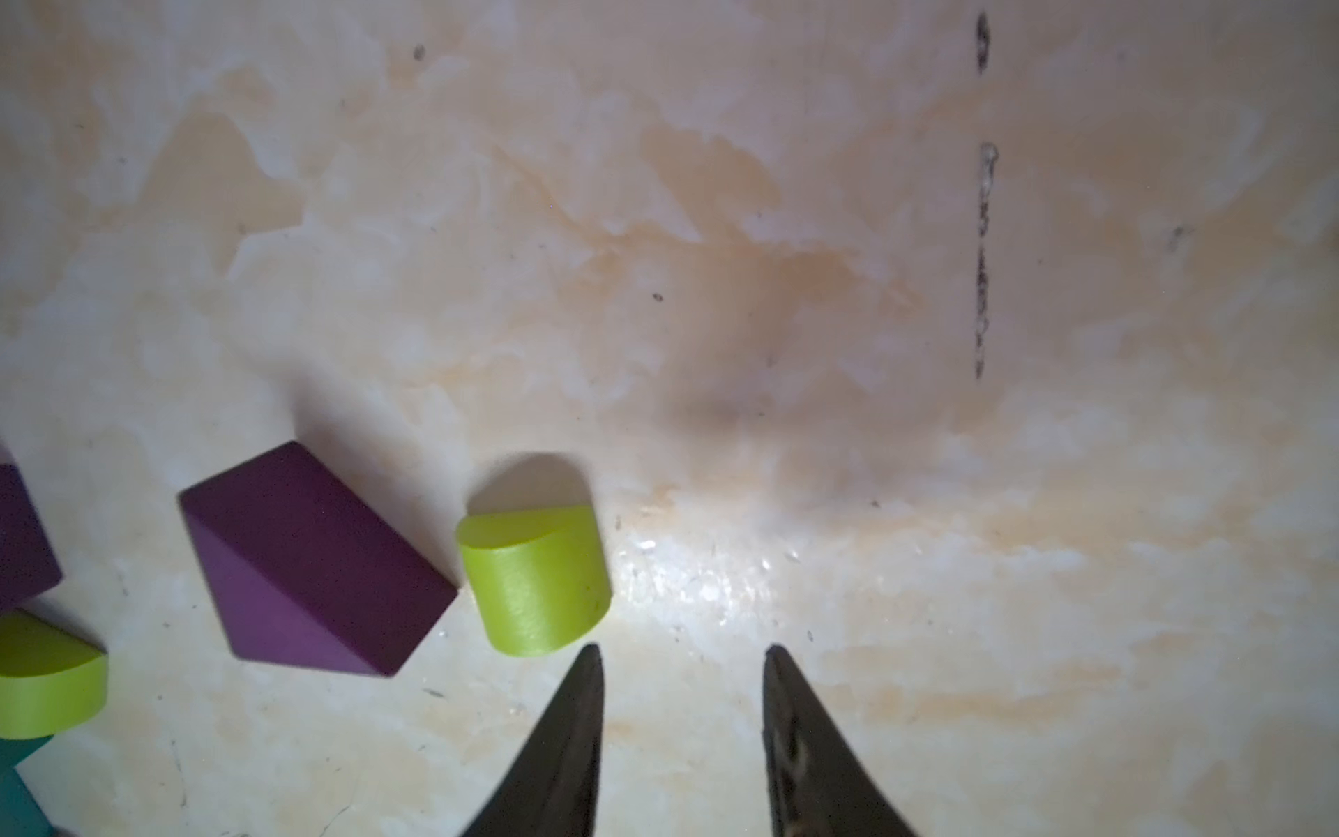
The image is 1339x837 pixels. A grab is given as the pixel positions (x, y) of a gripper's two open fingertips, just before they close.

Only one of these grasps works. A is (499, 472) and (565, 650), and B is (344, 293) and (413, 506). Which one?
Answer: A

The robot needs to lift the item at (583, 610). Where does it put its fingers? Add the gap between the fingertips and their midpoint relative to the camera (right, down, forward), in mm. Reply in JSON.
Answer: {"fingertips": [[517, 462], [549, 656]], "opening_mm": 54, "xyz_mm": [-35, 37, 121]}

